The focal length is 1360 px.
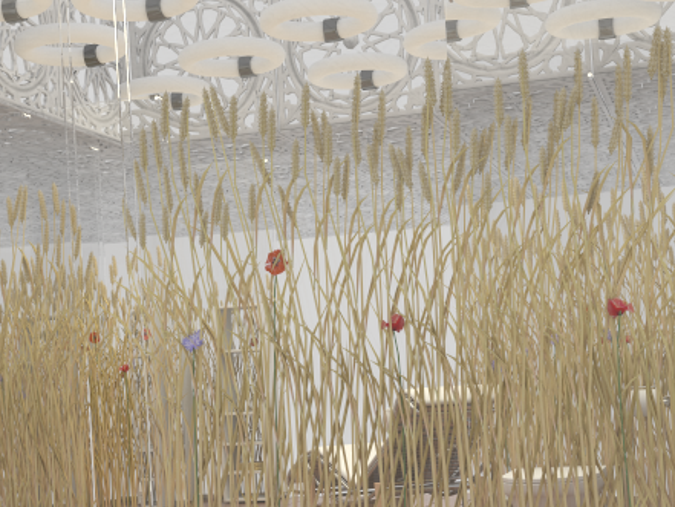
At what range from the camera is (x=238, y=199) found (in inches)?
151

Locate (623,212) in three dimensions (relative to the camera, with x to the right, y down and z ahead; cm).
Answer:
(74, -10, 355)

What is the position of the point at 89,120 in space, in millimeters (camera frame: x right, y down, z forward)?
(-1482, -791, 8149)

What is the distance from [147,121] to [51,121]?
160cm

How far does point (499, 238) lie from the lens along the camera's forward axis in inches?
143

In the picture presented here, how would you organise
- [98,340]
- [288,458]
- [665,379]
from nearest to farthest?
[665,379]
[288,458]
[98,340]

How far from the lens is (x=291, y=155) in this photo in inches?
150

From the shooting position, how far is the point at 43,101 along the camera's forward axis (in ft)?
17.9

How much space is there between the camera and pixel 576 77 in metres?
3.61

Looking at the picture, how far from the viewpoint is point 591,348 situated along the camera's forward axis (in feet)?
11.6

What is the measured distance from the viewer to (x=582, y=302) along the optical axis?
356 cm

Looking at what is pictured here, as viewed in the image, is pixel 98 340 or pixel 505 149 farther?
pixel 98 340

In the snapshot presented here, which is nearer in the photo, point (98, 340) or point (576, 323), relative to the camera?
point (576, 323)

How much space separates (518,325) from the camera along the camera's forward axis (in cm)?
360

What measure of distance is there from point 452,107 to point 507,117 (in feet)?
0.50

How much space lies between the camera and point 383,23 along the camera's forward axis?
3.77 m

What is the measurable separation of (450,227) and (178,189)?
80 cm

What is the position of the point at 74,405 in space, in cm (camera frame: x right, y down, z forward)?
(-104, 60, 531)

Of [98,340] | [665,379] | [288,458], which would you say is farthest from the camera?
[98,340]

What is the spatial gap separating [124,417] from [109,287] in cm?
78

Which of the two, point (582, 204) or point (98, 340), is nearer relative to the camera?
point (582, 204)

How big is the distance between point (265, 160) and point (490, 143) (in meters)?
0.63

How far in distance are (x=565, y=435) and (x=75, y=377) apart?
241cm
